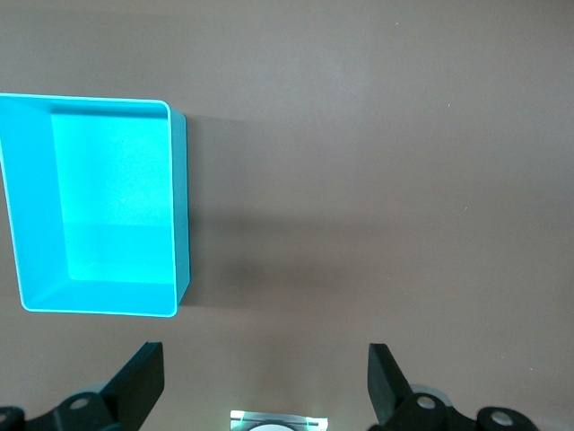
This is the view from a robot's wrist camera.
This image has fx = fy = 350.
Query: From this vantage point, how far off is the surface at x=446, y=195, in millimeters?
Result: 594 mm
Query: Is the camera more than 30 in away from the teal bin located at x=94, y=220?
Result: Nope
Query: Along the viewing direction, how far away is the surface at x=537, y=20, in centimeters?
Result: 52.9 cm
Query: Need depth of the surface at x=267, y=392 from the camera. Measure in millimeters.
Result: 690 mm
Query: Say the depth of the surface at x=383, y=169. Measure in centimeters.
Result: 58.4 cm
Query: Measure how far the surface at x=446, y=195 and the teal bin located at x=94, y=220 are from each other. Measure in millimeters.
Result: 612 mm
